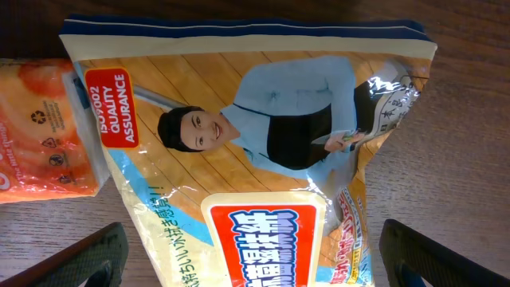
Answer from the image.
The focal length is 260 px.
- Current distance from fingertips to the bag at <53, 167>? [cm] No need to be exact.
- 8 cm
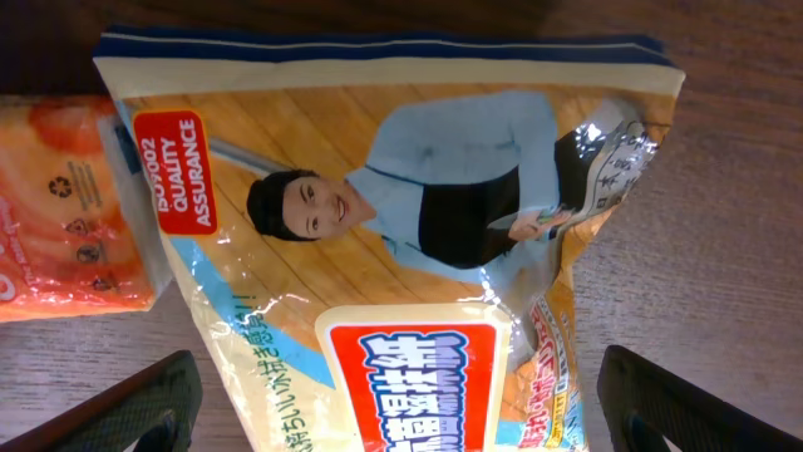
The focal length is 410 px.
- Current distance from fingertips to the bag at <77, 255>? [cm] No need to be exact.
- 8 cm
